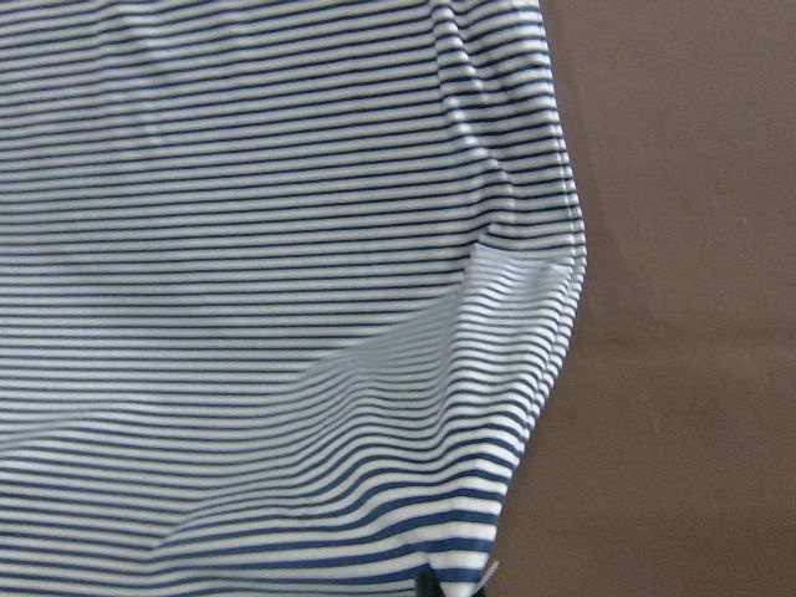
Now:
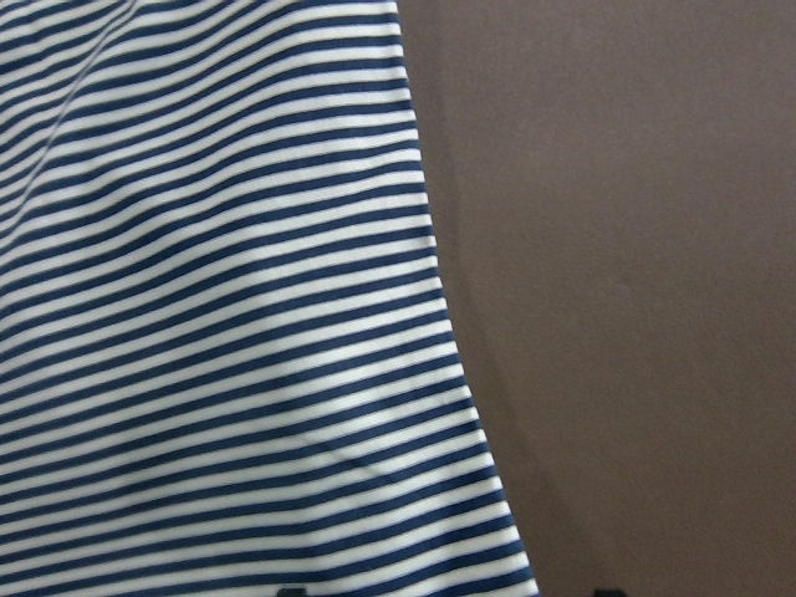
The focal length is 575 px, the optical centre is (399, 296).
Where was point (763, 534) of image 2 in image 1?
out of view
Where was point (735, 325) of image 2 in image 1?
out of view
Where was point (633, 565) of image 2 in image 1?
out of view
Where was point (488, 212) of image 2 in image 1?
out of view
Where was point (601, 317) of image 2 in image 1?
out of view
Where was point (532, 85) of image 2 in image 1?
out of view
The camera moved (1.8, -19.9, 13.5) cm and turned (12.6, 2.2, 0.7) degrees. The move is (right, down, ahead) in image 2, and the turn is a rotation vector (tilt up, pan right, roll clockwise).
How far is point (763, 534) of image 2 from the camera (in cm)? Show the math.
Match in image 1: out of view, so can't triangulate
Estimated depth ≈ 14.9 cm
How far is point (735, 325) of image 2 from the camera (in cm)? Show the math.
Match in image 1: out of view, so can't triangulate
Estimated depth ≈ 15.3 cm
